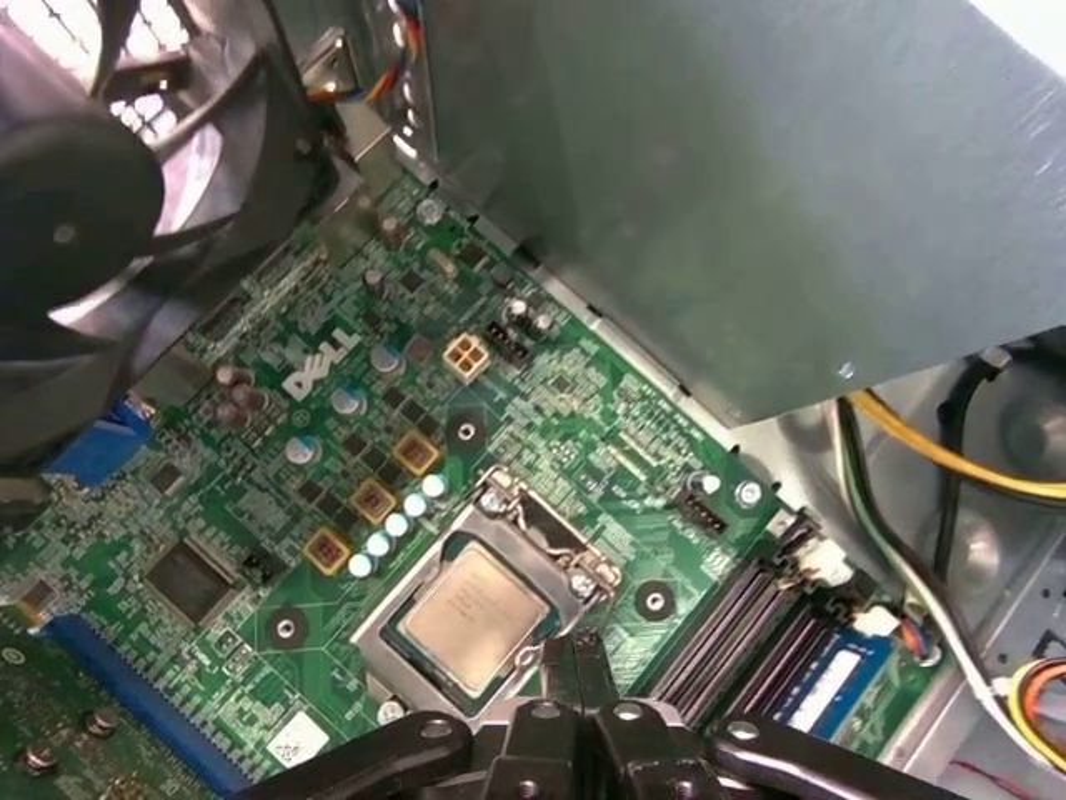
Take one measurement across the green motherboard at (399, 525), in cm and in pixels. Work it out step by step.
True span ≈ 16.0 cm
Edges: (210, 735), (582, 323)
Apparent span = sqrt((582 - 210)^2 + (735 - 323)^2) = 555 px
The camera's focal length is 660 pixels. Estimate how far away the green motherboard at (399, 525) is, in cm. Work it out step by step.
Distance from the camera = focal length * true span / apparent span = 660 * 16.0 / 555 = 19.0 cm
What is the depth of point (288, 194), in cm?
14.3
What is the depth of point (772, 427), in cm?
21.8
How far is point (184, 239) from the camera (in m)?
0.138
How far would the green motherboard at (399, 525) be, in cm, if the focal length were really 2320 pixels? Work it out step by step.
Distance from the camera = focal length * true span / apparent span = 2320 * 16.0 / 555 = 66.9 cm
